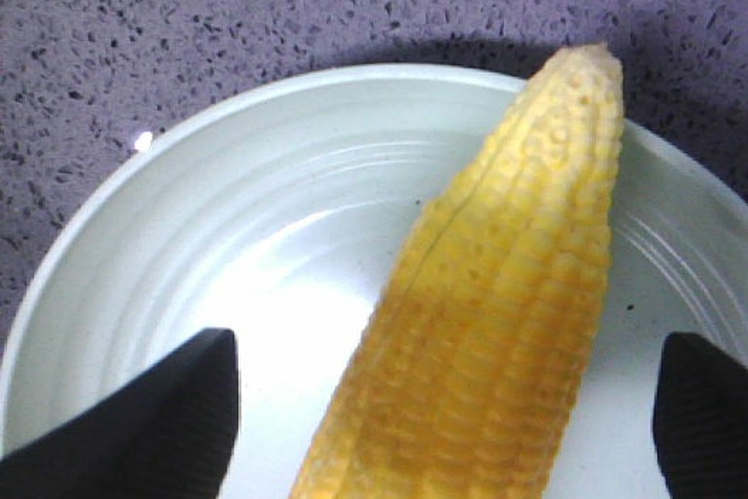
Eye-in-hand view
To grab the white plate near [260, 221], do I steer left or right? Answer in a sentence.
Relative to the gripper, the white plate near [260, 221] is on the left.
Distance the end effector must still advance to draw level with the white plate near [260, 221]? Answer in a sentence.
Along where the gripper points, the separation between its tips and the white plate near [260, 221] is 5.6 centimetres.
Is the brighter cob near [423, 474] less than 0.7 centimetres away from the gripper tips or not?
nope
